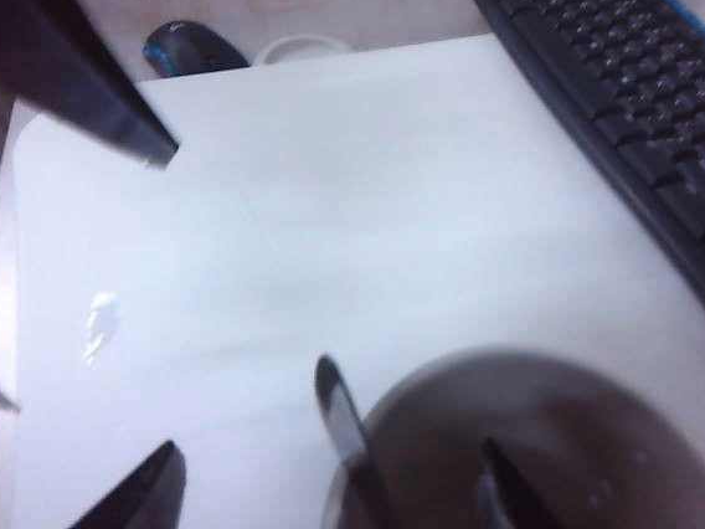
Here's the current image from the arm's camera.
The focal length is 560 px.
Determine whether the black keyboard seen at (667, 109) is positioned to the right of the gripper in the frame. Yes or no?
yes
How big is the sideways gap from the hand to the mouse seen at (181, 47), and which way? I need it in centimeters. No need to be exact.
16 cm left
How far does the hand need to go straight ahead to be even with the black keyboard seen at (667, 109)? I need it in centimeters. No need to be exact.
about 27 cm
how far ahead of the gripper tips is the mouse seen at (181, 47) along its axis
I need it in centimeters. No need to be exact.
about 39 cm
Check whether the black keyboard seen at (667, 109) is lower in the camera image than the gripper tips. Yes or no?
no
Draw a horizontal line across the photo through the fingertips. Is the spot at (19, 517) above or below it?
below
